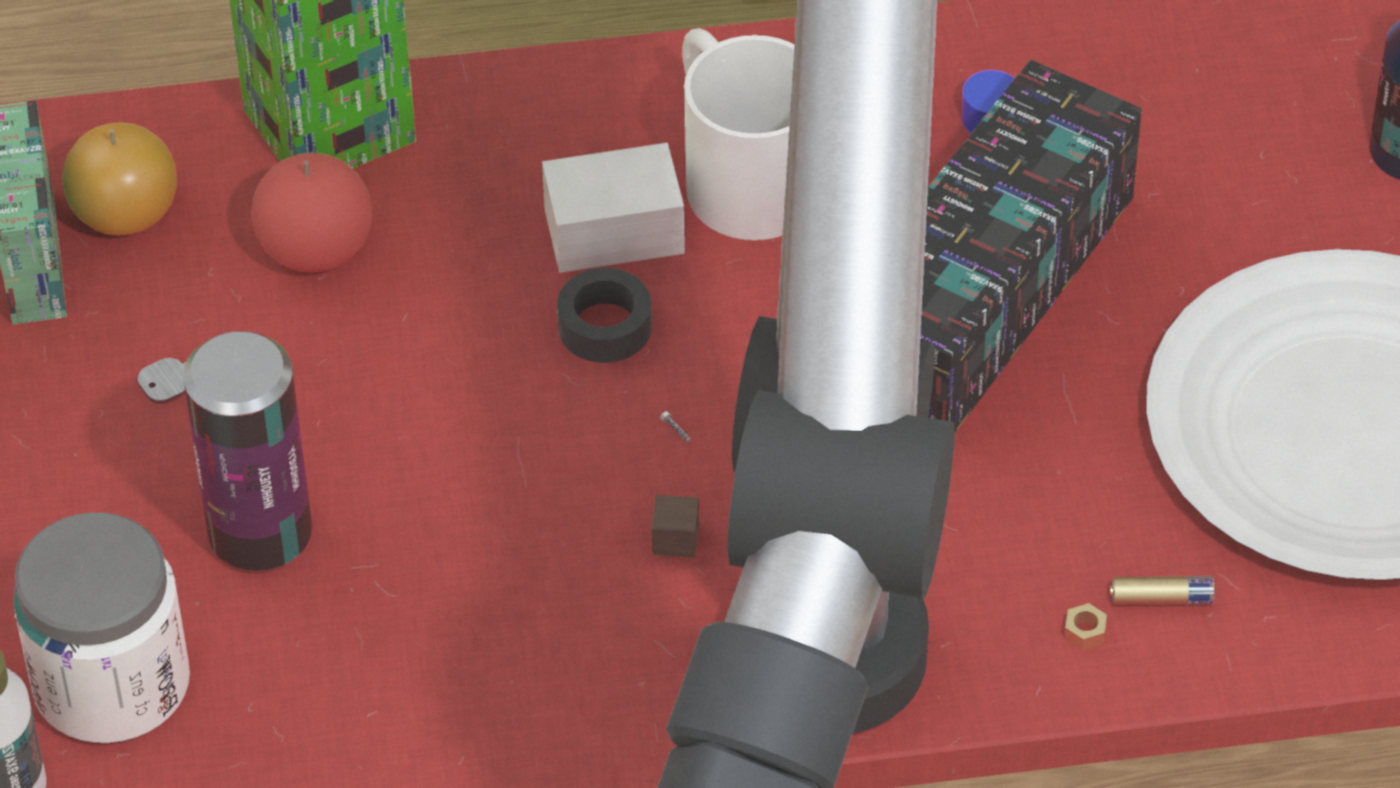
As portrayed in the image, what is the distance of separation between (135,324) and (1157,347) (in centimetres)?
53.9

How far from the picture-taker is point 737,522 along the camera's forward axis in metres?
1.802

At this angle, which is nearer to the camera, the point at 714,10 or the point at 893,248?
the point at 893,248

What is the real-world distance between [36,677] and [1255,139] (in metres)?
0.735

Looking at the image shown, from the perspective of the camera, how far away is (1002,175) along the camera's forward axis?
2.309 m

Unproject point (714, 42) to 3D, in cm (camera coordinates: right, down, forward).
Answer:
(0.8, -18.8, 237.3)

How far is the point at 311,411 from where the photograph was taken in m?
2.307

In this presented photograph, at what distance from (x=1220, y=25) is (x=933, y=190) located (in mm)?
262

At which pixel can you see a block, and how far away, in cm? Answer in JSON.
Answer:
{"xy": [675, 526], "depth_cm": 223.0}

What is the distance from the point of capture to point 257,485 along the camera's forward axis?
2.183 meters

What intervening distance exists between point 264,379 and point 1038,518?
40.5cm

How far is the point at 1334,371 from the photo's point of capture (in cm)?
231.2

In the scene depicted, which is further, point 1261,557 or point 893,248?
point 1261,557

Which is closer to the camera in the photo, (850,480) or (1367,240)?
(850,480)

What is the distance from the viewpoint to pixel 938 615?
2.220 meters

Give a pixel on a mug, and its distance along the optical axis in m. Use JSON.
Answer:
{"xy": [737, 131], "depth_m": 2.415}

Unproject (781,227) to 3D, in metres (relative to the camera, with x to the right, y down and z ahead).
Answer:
(0.044, -0.089, 2.376)

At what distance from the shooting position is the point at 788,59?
236.5 cm

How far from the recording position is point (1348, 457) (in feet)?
7.467
